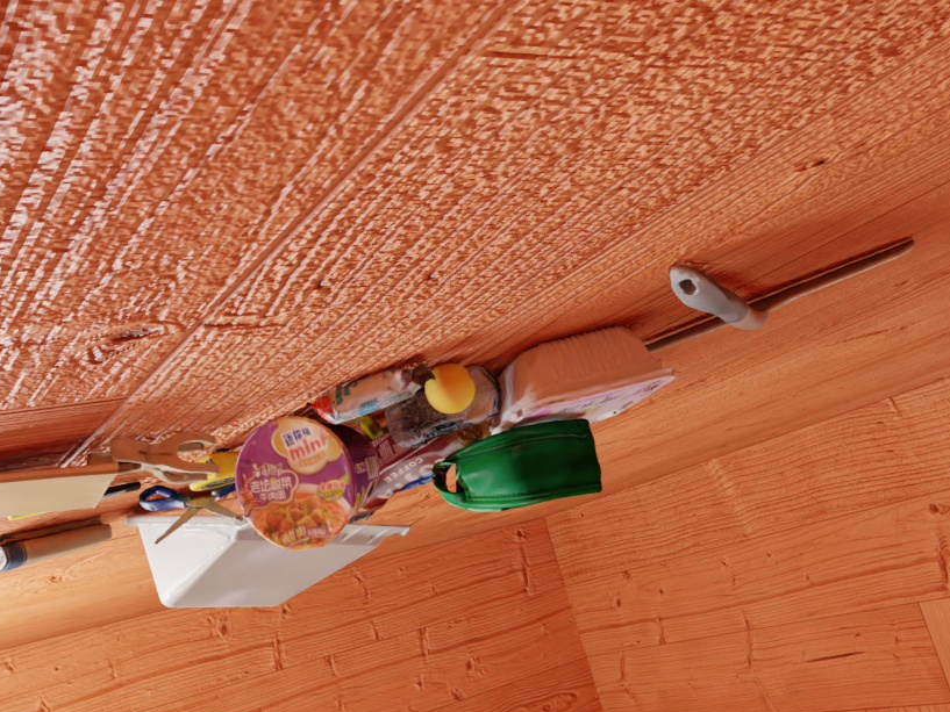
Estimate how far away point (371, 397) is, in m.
0.812
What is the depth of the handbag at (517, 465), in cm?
94.2
